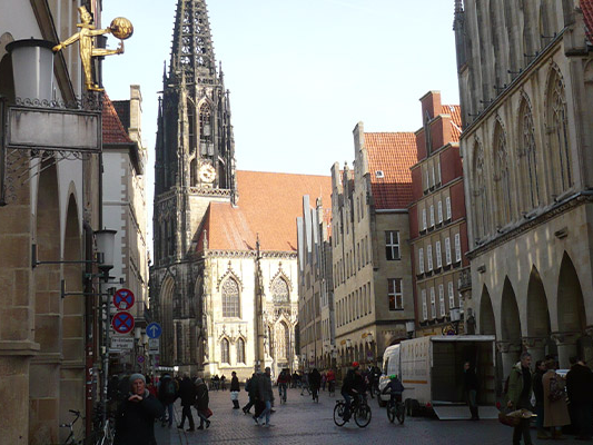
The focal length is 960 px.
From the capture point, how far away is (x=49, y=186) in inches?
572

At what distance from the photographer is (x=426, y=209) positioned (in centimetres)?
5228

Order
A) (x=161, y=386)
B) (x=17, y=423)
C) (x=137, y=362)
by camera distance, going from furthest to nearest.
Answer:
1. (x=137, y=362)
2. (x=161, y=386)
3. (x=17, y=423)

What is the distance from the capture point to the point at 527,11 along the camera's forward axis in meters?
32.6

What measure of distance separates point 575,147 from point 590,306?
4.59 m

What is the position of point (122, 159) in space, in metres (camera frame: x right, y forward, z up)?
(-7.59, 42.15, 2.75)

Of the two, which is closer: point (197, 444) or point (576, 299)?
point (197, 444)

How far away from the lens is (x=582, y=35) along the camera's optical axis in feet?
91.0

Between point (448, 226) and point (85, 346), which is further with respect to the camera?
point (448, 226)

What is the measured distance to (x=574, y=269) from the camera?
29.0m

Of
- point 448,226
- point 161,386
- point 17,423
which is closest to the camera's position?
point 17,423

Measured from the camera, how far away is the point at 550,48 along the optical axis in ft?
96.2

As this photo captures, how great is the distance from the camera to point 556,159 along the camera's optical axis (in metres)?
29.9

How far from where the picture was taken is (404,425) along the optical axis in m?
23.8

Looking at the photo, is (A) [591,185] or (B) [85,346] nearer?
(B) [85,346]

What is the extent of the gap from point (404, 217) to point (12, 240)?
46.1 m

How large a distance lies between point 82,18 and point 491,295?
24.4 meters

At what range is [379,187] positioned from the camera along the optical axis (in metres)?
57.0

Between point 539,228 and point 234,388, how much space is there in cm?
1522

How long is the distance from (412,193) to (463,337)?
3116cm

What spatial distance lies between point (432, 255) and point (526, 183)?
1933 cm

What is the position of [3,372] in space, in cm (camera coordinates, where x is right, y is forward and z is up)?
(-308, 1017, -158)

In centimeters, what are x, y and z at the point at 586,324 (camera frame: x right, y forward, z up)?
(868, 2861, -304)
